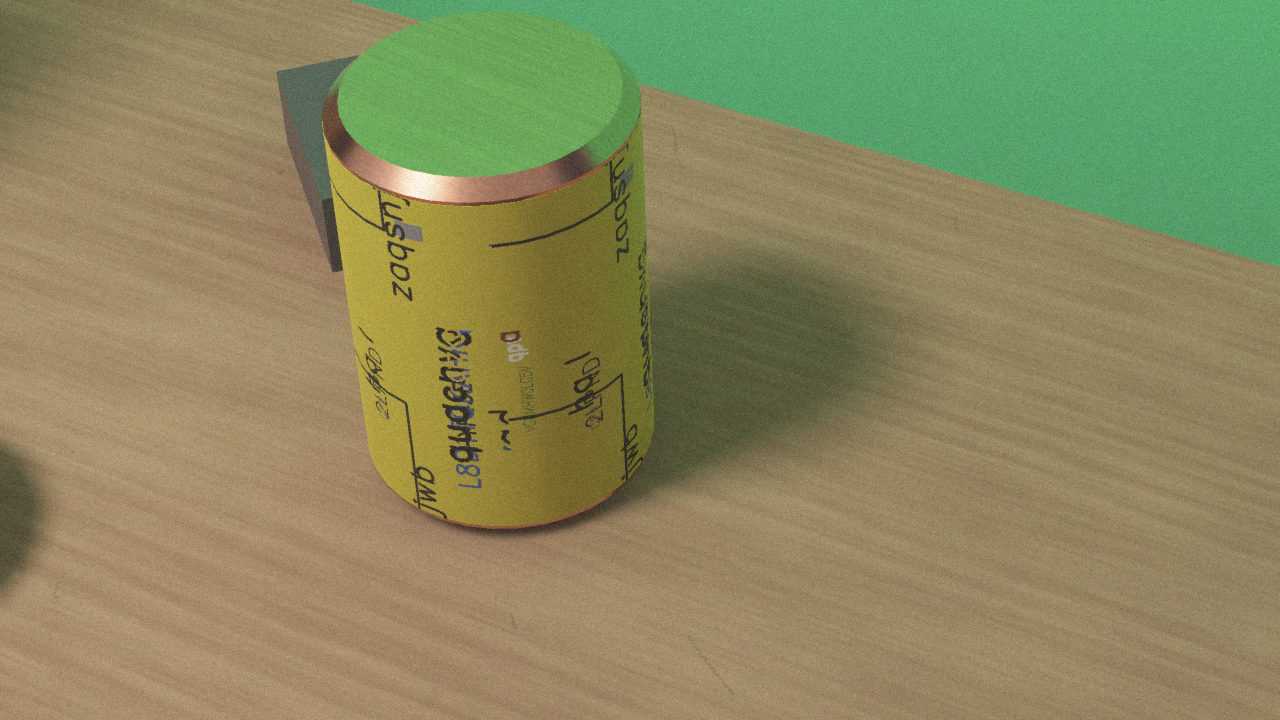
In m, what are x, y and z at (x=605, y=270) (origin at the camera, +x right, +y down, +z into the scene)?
(-0.008, -0.021, 0.586)

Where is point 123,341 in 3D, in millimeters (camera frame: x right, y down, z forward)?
(-141, -5, 689)

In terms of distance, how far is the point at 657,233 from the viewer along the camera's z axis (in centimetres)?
71.7

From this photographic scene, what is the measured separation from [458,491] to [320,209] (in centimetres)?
12.0

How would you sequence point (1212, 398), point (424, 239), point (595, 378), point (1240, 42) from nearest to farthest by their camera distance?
1. point (424, 239)
2. point (595, 378)
3. point (1212, 398)
4. point (1240, 42)

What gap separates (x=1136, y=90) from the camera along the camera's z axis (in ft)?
2.62

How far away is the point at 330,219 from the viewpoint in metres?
0.70

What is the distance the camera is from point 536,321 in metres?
0.58

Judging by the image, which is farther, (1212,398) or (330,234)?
(330,234)

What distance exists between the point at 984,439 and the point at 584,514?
0.10m

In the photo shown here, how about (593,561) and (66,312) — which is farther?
(66,312)

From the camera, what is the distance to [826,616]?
0.60 meters

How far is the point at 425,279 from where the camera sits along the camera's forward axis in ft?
1.89

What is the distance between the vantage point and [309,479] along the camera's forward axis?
0.65 metres

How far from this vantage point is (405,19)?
80.3cm

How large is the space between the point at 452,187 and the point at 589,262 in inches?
1.59

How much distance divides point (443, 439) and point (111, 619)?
0.302 feet
